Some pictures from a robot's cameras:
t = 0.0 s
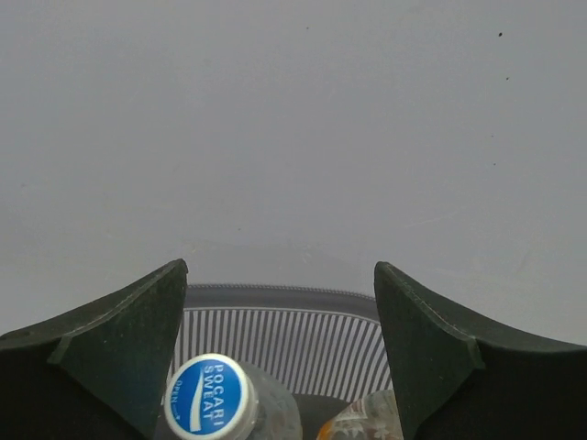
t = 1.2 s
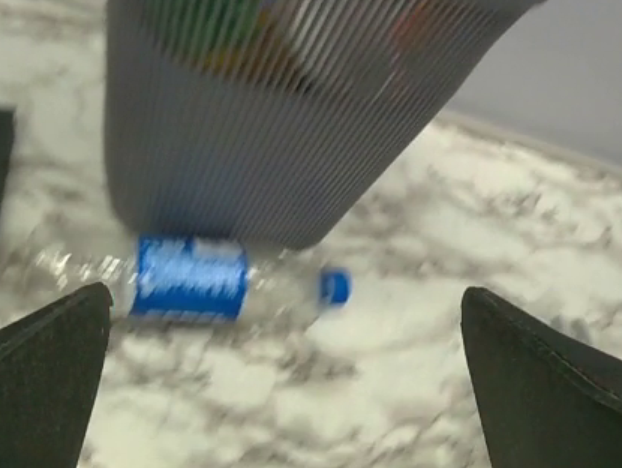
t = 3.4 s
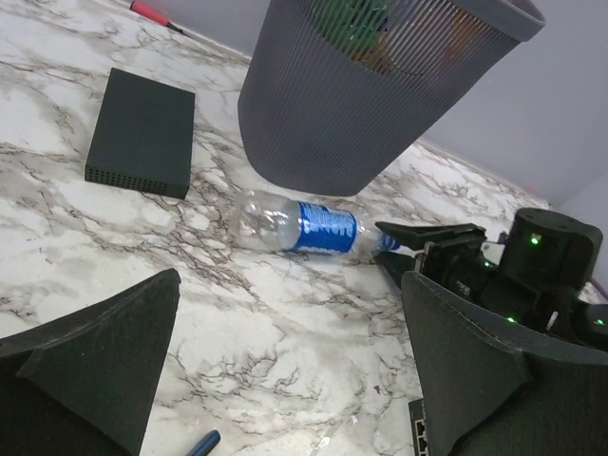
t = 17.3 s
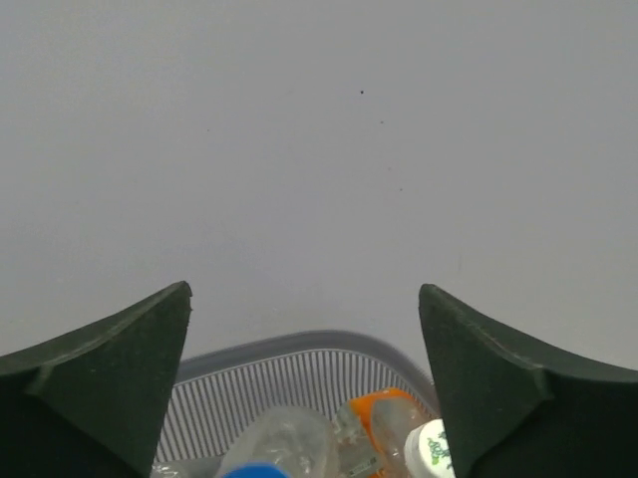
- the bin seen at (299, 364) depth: 13.5 in
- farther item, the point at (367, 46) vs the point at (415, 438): the point at (367, 46)
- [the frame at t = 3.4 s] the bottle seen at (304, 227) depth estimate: 16.2 in
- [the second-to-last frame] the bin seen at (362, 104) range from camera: 15.5 in
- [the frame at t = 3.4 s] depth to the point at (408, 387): 16.6 in
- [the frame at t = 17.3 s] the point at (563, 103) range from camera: 13.2 in
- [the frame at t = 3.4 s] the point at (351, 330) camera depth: 16.9 in
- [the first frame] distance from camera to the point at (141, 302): 4.2 in
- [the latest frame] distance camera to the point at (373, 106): 12.9 in
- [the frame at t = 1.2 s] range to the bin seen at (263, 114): 13.3 in
